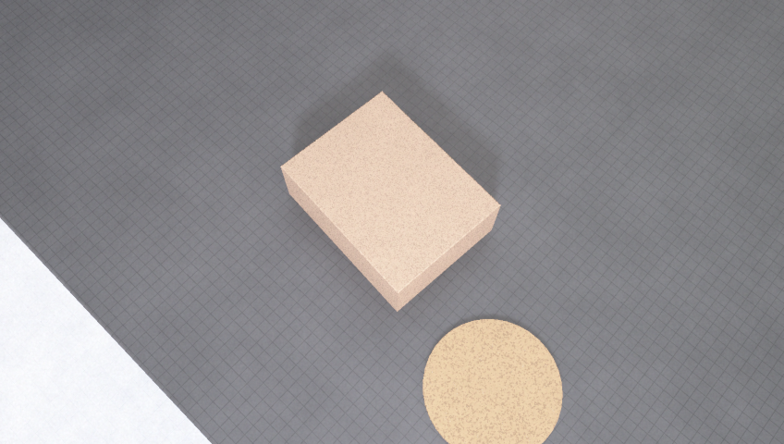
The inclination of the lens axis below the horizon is 67 deg.
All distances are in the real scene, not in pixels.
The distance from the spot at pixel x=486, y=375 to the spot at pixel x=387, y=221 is 5.4 inches.
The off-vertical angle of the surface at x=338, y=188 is 90 deg.
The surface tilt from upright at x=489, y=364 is 90 deg.
